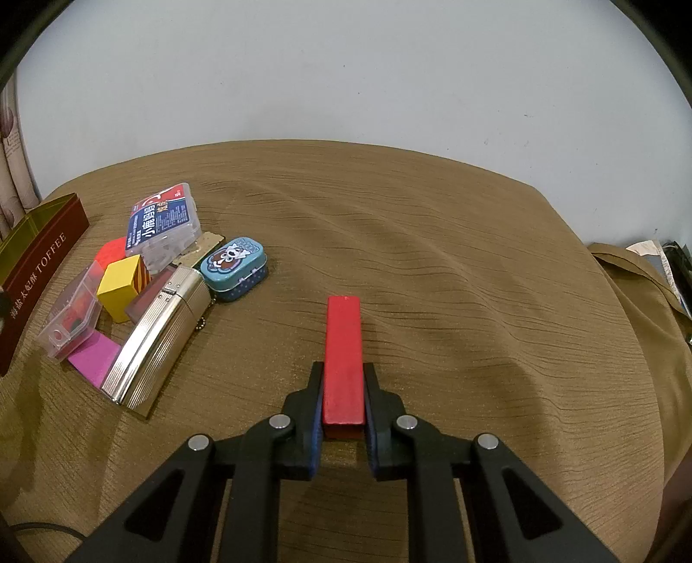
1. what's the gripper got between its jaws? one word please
block
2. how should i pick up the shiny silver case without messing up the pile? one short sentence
grip it across its narrow sides and lift it slowly, since other things are piled right against it.
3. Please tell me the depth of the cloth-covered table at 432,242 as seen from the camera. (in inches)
7.8 inches
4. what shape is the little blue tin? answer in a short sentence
it's a small rectangle with rounded corners.
